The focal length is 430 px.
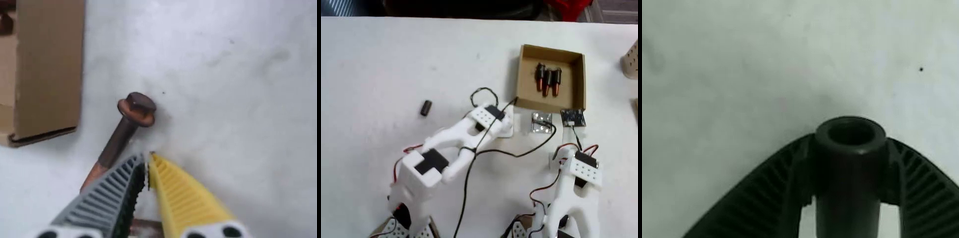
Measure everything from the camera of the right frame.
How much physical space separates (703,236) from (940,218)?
50 mm

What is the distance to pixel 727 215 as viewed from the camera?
101 millimetres

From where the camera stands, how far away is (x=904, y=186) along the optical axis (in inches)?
4.15

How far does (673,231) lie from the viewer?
14.0 cm

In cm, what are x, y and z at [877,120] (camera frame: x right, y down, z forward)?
(2.3, 0.1, 13.0)

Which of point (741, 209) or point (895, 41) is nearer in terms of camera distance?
point (741, 209)

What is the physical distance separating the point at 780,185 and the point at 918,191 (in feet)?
0.112

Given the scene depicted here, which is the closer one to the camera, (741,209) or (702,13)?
(741,209)

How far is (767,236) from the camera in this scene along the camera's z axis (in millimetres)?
95

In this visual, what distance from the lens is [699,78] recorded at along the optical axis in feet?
0.427

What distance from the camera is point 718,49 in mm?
128

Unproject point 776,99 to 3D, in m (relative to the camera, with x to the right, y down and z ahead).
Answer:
(-0.007, -0.006, 0.130)

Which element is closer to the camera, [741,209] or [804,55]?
[741,209]

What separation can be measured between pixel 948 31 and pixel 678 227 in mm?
100

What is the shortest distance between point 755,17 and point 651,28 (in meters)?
0.028

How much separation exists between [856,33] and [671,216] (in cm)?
7.7

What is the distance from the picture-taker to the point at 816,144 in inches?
4.61

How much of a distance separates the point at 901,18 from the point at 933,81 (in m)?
0.021

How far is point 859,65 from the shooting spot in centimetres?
12.7

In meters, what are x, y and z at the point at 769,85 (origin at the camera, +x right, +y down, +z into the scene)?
(-0.009, -0.010, 0.130)

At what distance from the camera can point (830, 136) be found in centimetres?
11.9
